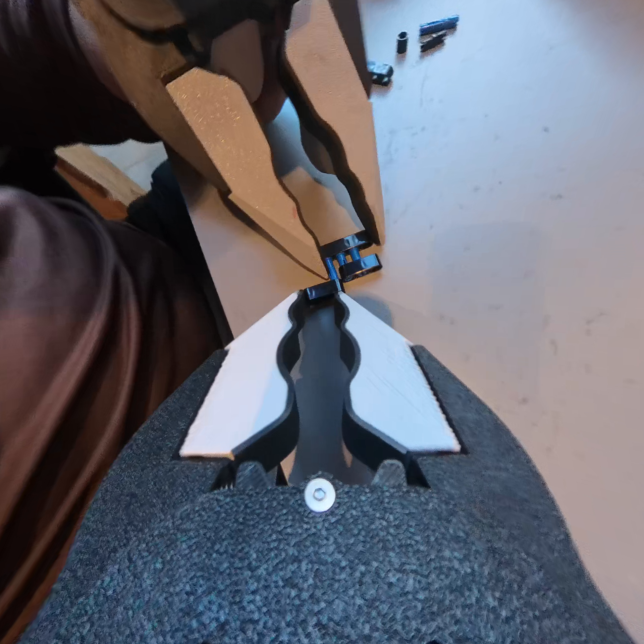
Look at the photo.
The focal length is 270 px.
From the viewpoint of this shot, is the surface at (301, 620) under 1.8 cm away?
(A) No (B) Yes
(A) No

closer to camera: the surface at (440, 616) or the surface at (236, 242)?
(A) the surface at (236, 242) (B) the surface at (440, 616)
(B) the surface at (440, 616)

The surface at (416, 270) — depth?
(A) 15 cm (B) 9 cm (C) 3 cm (D) 5 cm
(A) 15 cm

Where along the depth axis is the surface at (340, 217), counting from the camera?
(A) 8 cm (B) 34 cm (C) 17 cm (D) 4 cm
(C) 17 cm

How far is the surface at (301, 620) to the surface at (387, 176)?
(A) 31 cm (B) 11 cm (C) 19 cm (D) 52 cm
(C) 19 cm

Determine the distance from the surface at (416, 270) to the surface at (340, 217).
(A) 10 cm (B) 3 cm (C) 6 cm
(C) 6 cm

i need the depth for the surface at (338, 201)
(A) 17 cm (B) 9 cm
(A) 17 cm

Determine the distance from the surface at (236, 242) to the surface at (440, 616).
(A) 40 cm (B) 18 cm (C) 4 cm (D) 9 cm
(B) 18 cm

